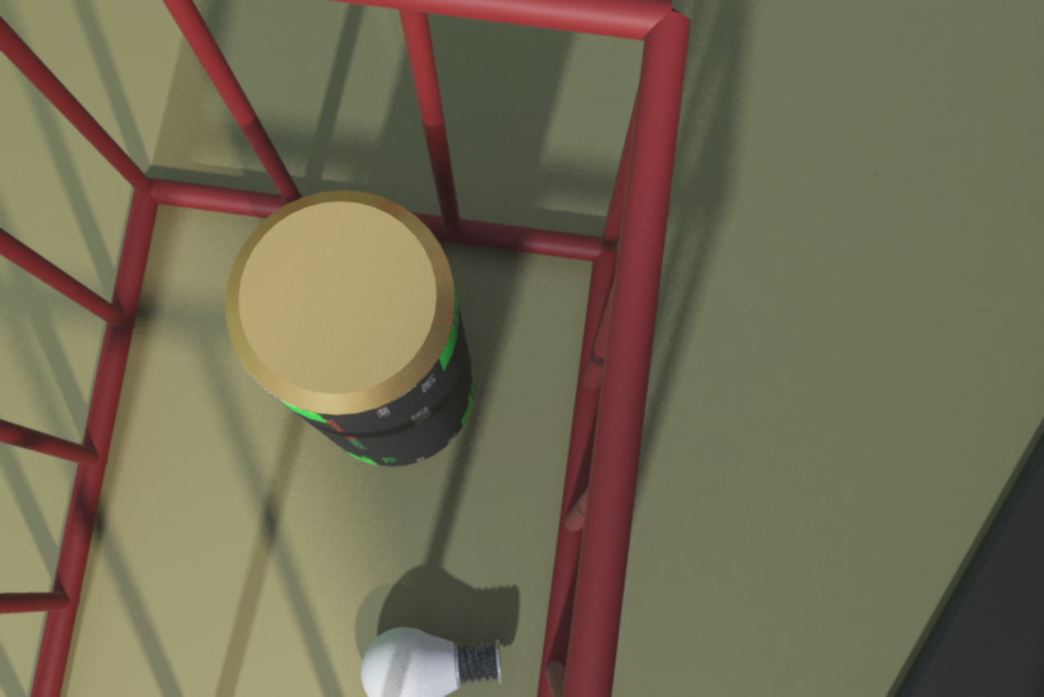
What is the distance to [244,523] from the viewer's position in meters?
0.400

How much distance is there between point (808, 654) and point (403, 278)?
20.1cm

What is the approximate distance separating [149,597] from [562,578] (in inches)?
5.28

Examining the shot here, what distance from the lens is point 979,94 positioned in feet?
1.409

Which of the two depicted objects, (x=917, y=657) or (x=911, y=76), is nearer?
(x=917, y=657)

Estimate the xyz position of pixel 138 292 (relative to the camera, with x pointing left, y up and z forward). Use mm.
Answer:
(128, 19, 408)

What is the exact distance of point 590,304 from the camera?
1.331 feet

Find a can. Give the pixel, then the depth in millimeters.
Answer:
(354, 325), 276 millimeters

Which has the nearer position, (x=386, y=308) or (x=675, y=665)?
(x=386, y=308)

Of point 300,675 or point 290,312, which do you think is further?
point 300,675

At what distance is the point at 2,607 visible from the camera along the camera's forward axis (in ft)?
1.105

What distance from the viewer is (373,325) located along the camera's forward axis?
0.276 meters

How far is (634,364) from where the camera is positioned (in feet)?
0.743

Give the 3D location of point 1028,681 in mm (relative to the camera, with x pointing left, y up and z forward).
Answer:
(-159, -104, 382)

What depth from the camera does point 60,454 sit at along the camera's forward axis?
0.365 meters

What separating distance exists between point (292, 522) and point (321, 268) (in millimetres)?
146

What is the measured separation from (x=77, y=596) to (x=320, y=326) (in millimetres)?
171

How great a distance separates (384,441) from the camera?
1.087 feet
